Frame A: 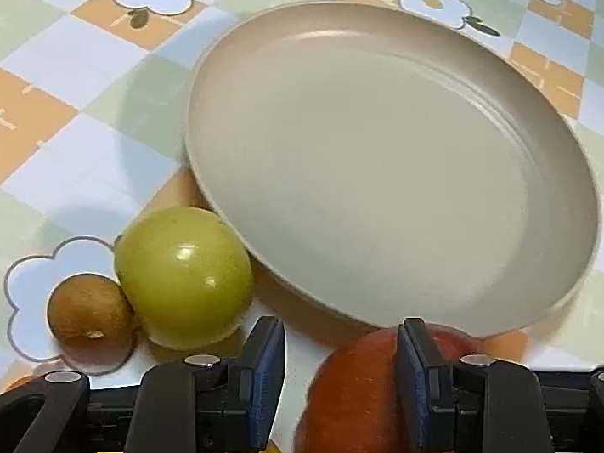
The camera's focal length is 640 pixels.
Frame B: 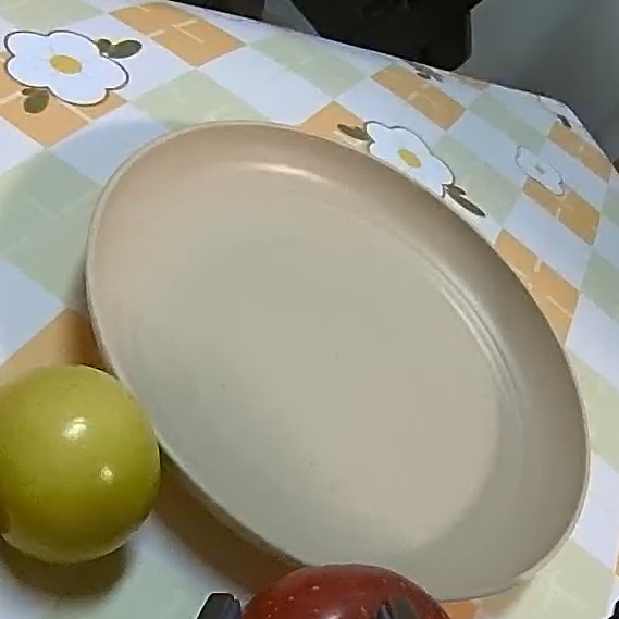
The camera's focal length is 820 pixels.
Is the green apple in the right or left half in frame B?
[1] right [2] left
2
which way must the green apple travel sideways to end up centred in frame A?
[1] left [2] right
2
